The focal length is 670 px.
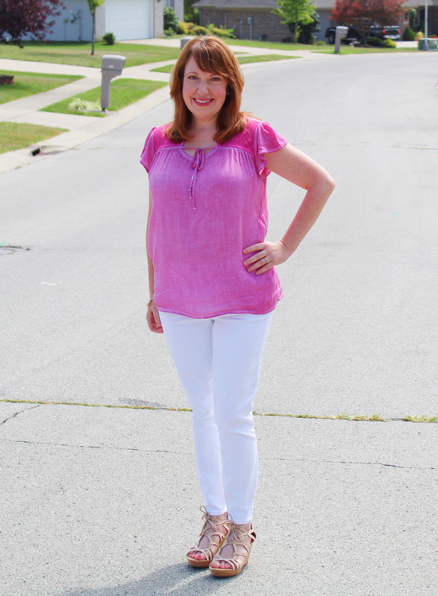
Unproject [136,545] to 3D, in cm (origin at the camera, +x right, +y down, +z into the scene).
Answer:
(-35, 105, 286)

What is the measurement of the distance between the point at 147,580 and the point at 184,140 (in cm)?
173

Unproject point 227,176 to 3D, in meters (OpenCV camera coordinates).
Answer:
(0.03, -0.44, 2.46)

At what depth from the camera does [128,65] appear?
27.8 meters

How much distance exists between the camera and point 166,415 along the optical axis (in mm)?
4008

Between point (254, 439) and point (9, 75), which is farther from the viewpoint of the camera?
point (9, 75)

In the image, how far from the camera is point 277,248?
2637 millimetres

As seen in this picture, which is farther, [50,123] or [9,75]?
[9,75]

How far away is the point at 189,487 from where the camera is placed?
329cm

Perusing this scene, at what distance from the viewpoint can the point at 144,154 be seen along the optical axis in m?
2.77

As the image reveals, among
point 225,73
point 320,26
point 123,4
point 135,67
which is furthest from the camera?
point 320,26

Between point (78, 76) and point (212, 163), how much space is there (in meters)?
23.0

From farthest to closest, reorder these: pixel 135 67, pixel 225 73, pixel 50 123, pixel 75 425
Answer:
pixel 135 67 > pixel 50 123 > pixel 75 425 > pixel 225 73

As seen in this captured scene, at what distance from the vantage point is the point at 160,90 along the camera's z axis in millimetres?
22109

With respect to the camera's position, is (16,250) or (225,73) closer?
(225,73)

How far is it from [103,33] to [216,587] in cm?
3960

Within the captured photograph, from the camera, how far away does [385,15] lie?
4684cm

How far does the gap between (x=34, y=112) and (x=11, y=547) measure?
16.3 metres

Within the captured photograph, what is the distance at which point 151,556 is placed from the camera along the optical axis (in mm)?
2795

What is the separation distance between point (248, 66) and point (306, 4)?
1833 centimetres

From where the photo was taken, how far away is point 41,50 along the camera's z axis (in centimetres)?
3247

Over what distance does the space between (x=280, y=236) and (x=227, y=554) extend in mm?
5486

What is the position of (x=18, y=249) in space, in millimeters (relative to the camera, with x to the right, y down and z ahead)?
(-2243, -539, 7555)
